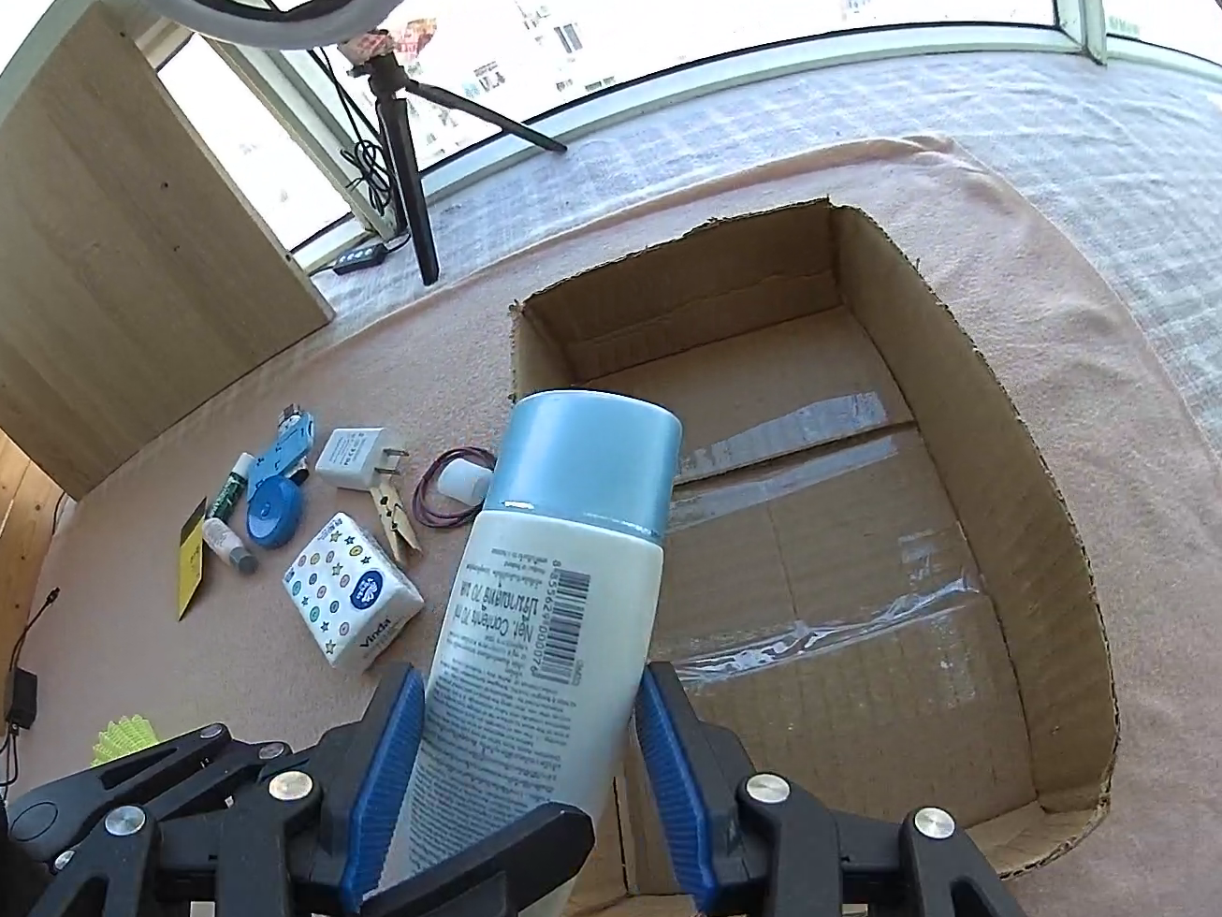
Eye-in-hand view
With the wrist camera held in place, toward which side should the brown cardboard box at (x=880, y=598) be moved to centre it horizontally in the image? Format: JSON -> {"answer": "left"}
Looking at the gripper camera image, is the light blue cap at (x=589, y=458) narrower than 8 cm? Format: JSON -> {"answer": true}
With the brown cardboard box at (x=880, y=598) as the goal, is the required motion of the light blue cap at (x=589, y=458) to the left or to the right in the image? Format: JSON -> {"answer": "right"}
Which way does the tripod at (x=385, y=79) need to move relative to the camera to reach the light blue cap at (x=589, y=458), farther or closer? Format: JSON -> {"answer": "closer"}
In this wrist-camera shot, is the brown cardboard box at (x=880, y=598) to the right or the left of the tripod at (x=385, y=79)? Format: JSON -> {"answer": "right"}
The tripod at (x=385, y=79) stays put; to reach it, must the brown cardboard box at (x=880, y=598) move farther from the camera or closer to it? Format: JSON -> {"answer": "farther"}
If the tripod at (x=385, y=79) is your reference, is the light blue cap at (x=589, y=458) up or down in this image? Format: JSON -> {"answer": "down"}
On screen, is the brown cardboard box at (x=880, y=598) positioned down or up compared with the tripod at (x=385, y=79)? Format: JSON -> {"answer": "down"}
